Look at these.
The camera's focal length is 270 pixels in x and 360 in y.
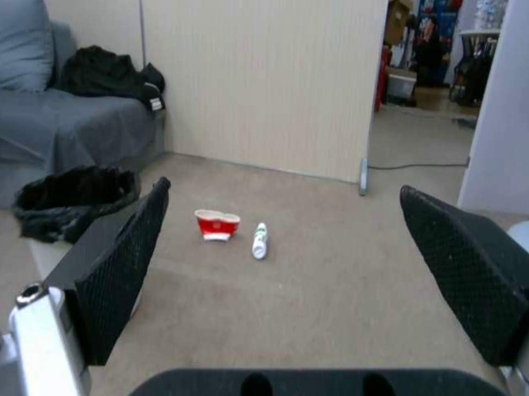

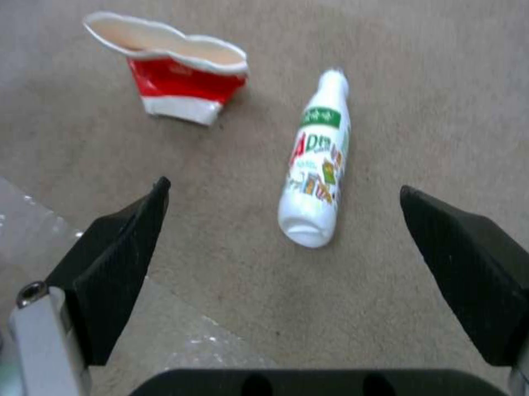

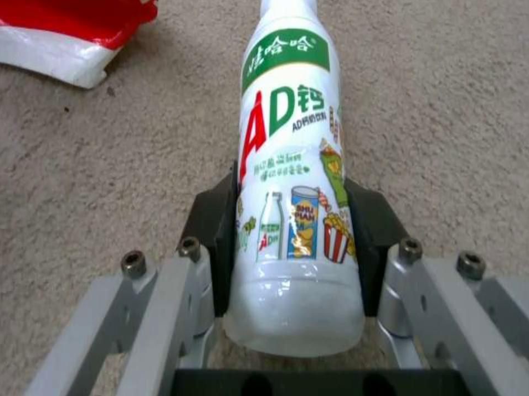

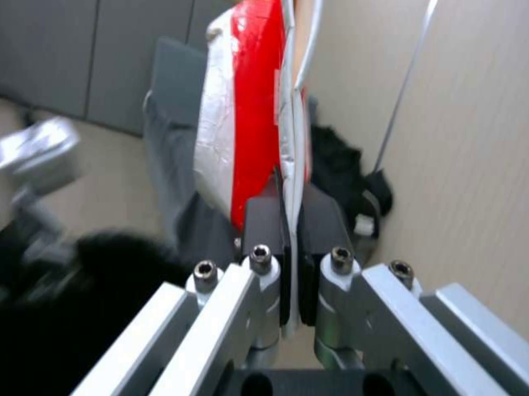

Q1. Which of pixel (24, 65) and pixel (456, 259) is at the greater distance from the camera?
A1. Pixel (24, 65).

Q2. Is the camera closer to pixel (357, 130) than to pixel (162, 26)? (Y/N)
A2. Y.

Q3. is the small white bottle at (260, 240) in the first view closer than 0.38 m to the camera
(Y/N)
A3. N.

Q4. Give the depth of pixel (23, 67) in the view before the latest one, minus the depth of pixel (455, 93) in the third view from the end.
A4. -0.11 m.

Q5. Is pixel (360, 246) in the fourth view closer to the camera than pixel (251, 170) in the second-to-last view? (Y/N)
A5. N.

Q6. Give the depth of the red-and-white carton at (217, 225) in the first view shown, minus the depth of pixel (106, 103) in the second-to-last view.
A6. 0.81 m.

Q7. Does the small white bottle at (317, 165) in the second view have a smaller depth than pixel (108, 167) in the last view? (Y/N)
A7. Y.

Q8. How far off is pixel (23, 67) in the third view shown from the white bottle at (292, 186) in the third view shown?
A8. 0.17 m.

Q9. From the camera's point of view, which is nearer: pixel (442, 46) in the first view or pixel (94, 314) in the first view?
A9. Pixel (94, 314) in the first view.

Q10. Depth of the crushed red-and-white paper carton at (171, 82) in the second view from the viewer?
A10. 0.28 m.

